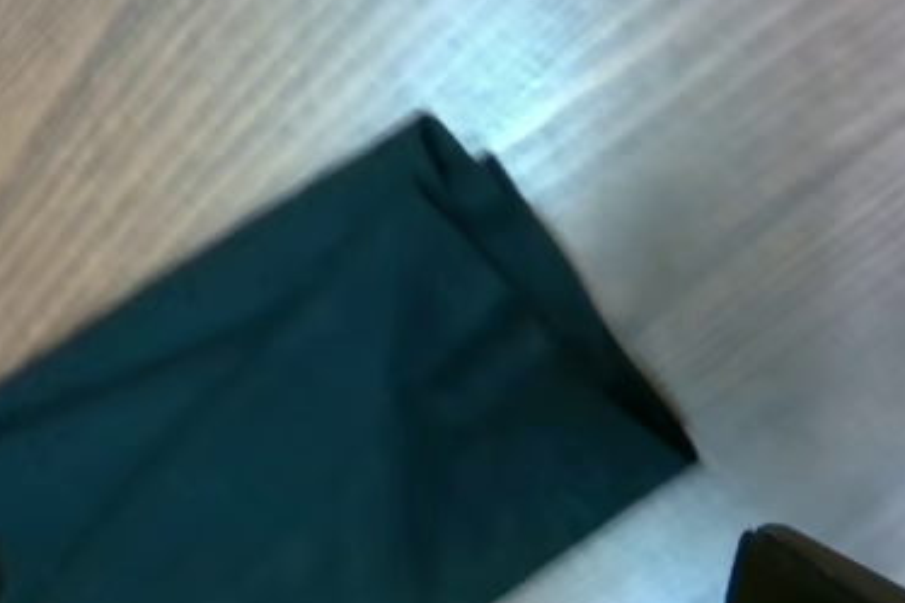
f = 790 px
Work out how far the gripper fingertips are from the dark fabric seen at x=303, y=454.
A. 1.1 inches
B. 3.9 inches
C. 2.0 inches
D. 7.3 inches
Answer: D
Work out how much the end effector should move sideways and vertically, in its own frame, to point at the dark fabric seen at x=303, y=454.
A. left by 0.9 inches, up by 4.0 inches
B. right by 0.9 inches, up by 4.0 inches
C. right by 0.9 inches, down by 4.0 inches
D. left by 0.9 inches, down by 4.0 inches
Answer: D
